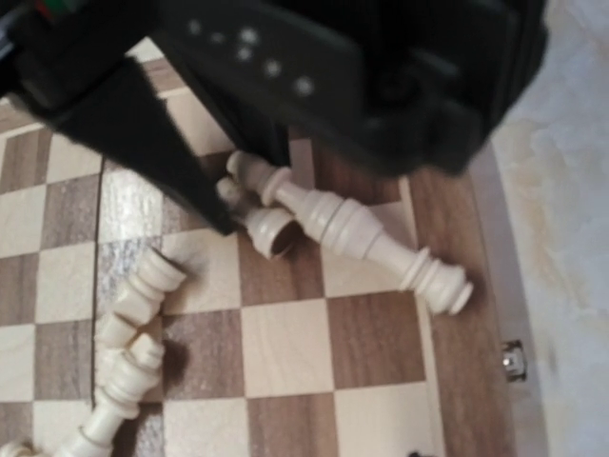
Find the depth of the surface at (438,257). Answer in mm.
159 millimetres
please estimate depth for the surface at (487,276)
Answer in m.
0.154 metres
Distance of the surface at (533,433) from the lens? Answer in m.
0.157 metres
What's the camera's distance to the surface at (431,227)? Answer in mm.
163 millimetres
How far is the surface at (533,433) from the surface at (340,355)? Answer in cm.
7.8 centimetres
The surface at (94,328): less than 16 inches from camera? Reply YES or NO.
YES
